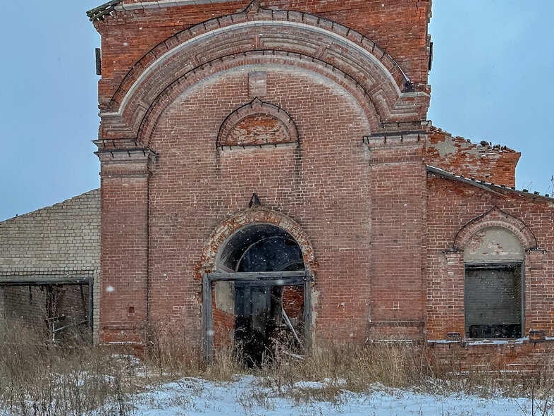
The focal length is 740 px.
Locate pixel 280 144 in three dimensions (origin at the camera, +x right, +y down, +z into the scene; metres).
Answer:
(0.07, -1.17, 13.81)

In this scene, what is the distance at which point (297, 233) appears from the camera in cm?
1354

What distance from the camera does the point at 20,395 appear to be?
811cm

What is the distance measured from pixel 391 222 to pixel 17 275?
7466 millimetres

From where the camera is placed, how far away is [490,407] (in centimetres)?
966

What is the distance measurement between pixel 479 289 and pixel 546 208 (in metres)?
2.69

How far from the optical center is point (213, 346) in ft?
45.5

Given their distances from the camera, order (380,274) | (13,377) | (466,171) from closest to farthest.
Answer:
(13,377) → (380,274) → (466,171)

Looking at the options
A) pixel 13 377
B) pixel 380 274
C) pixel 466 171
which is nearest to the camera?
pixel 13 377

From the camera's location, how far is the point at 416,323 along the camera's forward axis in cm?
1281

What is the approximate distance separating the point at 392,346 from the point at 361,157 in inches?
133

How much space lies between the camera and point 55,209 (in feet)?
48.1

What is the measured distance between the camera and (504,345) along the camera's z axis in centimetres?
1303

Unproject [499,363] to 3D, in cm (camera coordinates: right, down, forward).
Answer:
(383, 268, 1300)

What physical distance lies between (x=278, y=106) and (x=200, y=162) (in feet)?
5.94

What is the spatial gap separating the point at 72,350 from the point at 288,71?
656 cm

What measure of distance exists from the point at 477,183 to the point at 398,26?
3152mm

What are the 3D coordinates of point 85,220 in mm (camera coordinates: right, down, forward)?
(-3750, 240, 14494)

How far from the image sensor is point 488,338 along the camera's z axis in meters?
14.8

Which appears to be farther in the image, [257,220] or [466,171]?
[466,171]

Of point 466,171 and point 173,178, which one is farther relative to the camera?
point 466,171

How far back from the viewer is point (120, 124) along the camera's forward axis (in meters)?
14.3

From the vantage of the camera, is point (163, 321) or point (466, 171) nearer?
point (163, 321)
